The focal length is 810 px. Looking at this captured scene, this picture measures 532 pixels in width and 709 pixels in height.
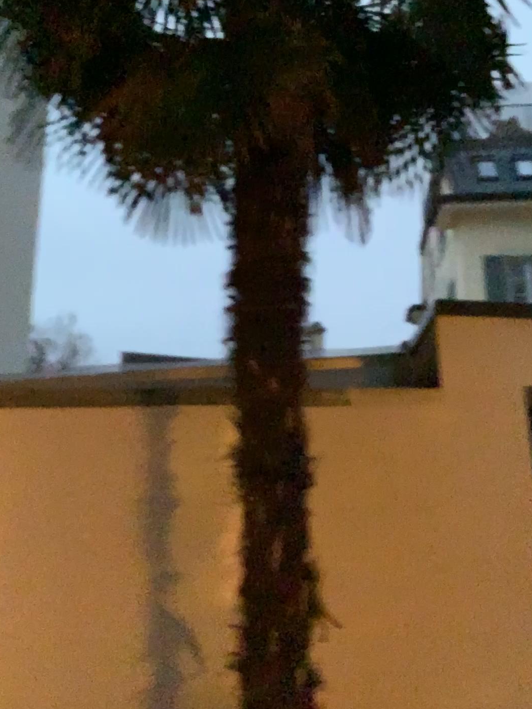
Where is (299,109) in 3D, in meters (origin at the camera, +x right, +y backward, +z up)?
(0.13, -3.12, 0.95)

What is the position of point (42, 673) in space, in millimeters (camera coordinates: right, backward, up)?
(-931, -3481, -1329)

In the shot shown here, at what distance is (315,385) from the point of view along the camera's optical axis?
3.33 m

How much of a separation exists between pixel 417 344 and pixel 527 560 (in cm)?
113

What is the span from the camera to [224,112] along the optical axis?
2978 mm

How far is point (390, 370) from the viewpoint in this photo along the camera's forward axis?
3966 millimetres

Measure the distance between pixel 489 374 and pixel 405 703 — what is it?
155cm

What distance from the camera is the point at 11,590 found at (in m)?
3.61

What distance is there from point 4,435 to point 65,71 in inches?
65.2

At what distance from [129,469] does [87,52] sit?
5.98 feet

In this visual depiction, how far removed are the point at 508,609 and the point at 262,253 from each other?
194cm

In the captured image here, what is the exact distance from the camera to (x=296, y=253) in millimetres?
3294

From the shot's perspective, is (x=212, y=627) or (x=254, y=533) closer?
(x=254, y=533)

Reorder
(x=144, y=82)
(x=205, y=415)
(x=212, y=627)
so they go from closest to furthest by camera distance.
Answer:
(x=144, y=82), (x=212, y=627), (x=205, y=415)

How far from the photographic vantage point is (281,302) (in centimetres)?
323

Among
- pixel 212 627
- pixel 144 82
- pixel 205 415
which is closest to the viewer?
pixel 144 82

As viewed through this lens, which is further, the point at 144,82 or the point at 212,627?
the point at 212,627

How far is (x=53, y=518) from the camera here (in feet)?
12.2

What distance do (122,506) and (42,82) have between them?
1915 mm

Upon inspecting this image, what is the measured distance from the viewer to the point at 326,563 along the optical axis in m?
3.72

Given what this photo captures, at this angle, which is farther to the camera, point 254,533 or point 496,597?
point 496,597

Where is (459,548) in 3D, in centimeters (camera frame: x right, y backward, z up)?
(88, -373, -89)

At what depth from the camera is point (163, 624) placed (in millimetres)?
3586
